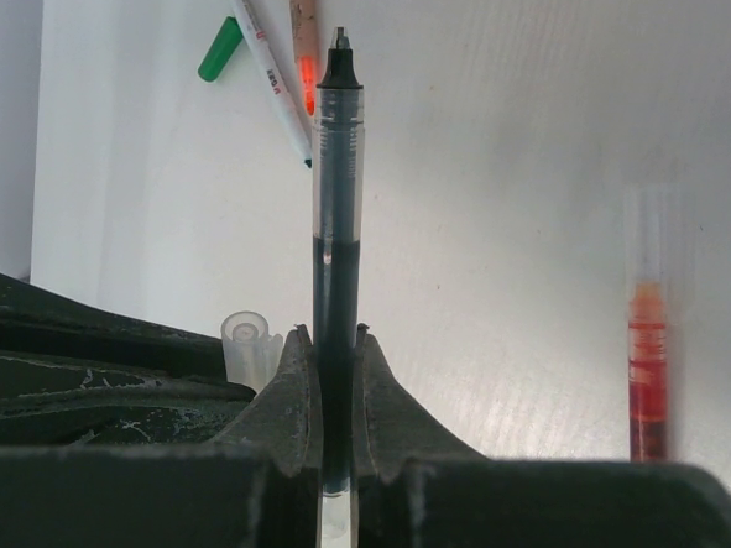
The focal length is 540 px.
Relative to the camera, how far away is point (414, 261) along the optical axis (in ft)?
0.716

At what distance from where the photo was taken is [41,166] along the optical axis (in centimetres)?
55.2

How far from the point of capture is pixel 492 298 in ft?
0.639

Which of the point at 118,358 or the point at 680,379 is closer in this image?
the point at 118,358

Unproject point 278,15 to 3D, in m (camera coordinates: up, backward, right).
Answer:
(0.131, -0.270, -0.044)

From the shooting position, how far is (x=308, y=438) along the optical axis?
0.255 ft

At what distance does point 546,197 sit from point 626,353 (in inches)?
2.19

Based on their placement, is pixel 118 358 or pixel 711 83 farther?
pixel 711 83

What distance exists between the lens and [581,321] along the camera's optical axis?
17.3 cm

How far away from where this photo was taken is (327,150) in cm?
10.0

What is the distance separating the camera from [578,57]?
0.561 feet

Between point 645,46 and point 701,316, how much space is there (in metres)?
0.079

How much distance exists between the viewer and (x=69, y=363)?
0.349 feet

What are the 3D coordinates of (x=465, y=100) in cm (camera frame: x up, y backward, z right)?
(6.4, -19.9, 3.7)

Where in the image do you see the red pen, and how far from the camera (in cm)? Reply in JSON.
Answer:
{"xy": [648, 343], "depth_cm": 15.5}

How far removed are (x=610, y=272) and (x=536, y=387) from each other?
46 mm

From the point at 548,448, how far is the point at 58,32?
56.1 centimetres

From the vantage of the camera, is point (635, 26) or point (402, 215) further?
point (402, 215)
